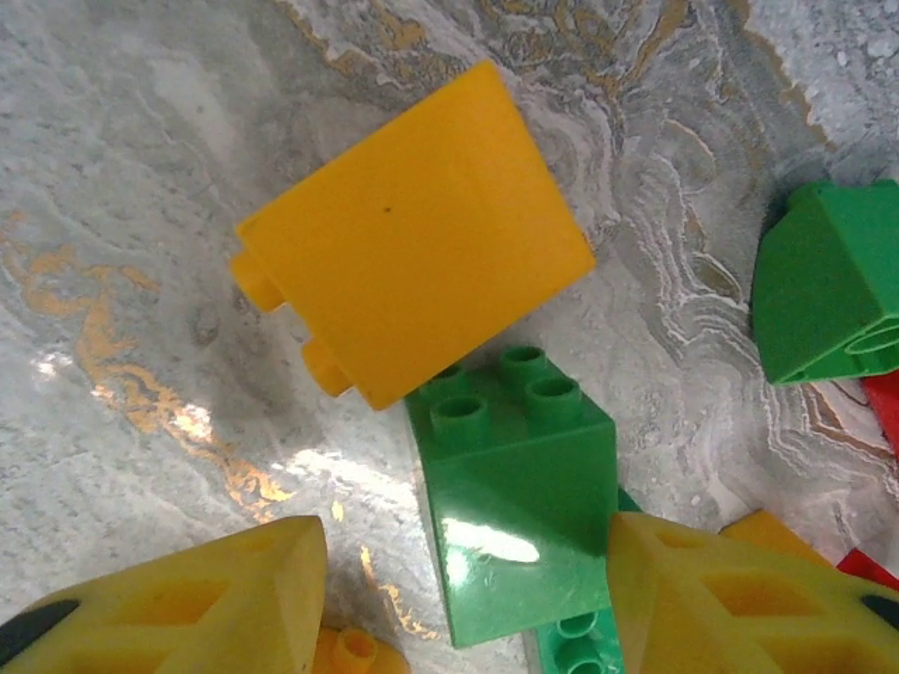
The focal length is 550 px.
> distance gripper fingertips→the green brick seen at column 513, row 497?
1.4 centimetres from the fingertips.
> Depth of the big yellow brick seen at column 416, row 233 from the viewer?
It's roughly 7.2 centimetres from the lens.
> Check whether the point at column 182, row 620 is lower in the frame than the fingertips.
Yes.
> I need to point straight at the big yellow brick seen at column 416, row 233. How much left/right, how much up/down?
0.6 centimetres left and 5.3 centimetres up to line up with the big yellow brick seen at column 416, row 233.
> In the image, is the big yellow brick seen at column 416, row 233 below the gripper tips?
No.
